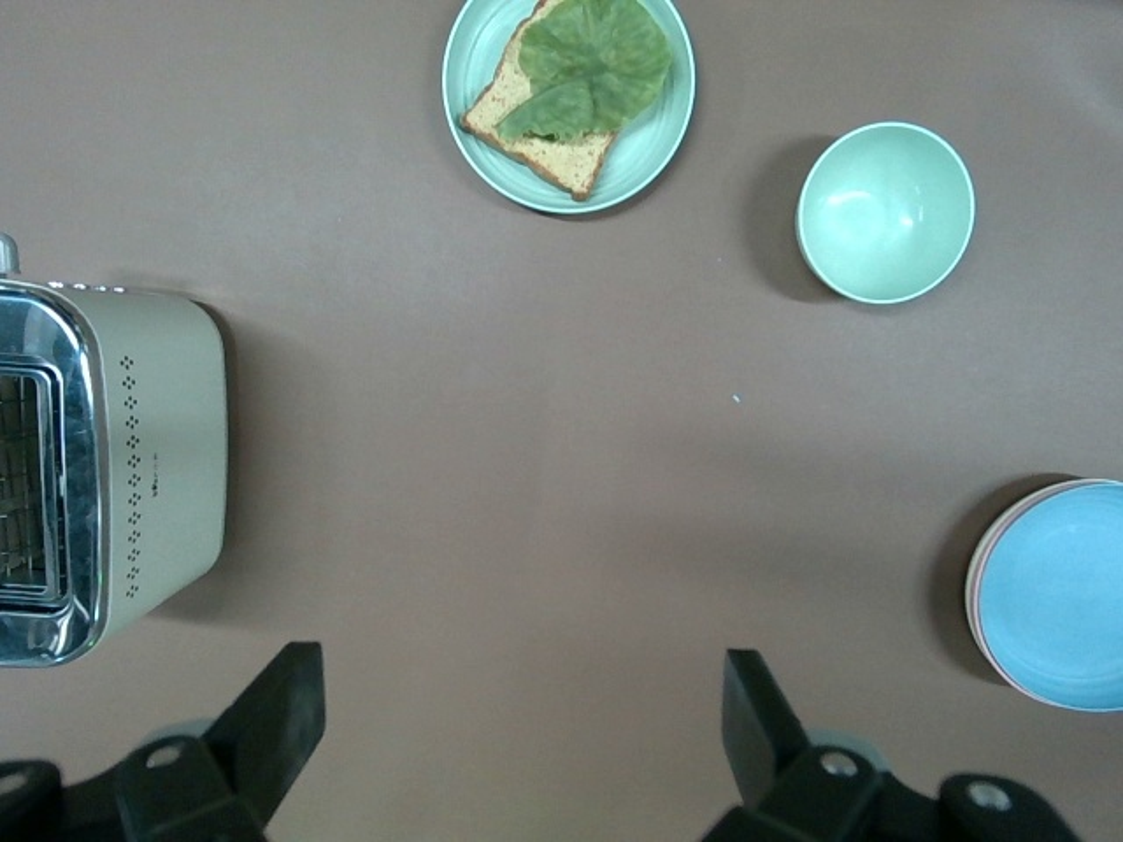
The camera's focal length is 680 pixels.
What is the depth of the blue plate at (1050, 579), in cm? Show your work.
Actual size: about 18.0 cm
Opposite edges: (1050, 497), (1050, 702)
Size in the image = 702 - 497 = 205 px
Depth = focal length * actual size / size in the image = 680 * 18.0 / 205 = 59.7 cm
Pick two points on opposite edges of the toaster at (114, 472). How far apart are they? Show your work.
Actual size: about 24.2 cm
Opposite edges: (114, 286), (114, 632)
Size in the image = 632 - 286 = 346 px
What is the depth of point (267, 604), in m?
0.612
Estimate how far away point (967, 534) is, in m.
0.603
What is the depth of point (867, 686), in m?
0.621
